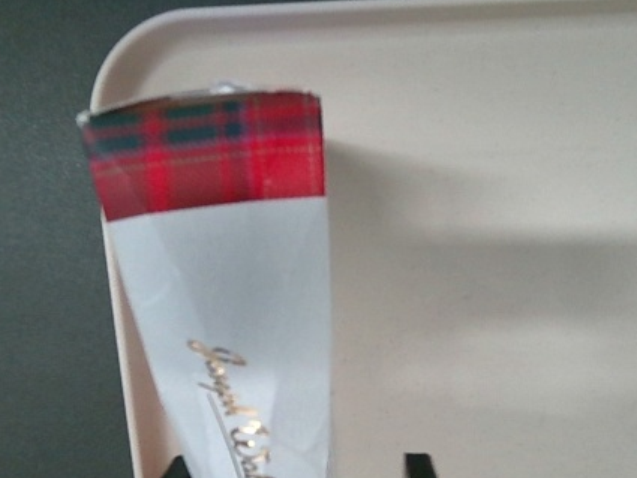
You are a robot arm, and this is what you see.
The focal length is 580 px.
what is distance of the point at [120, 215] to the camera
Give it in cm. -> around 9.4 cm
Compute the depth of the red cookie box at pixel [231, 340] in camera coordinates. Give it in cm. -> around 9.4 cm
What is the depth value of the cream tray at pixel [574, 298]? Give it in cm. -> around 19.8 cm
the point at [474, 285] or the point at [177, 144] nearer to camera -> the point at [177, 144]
Between the point at [207, 141] and the point at [308, 68], which is further from where the shot was taken? -> the point at [308, 68]
Tell me the distance from the viewpoint to the point at [69, 18]. Give it in cm. -> around 19.8 cm
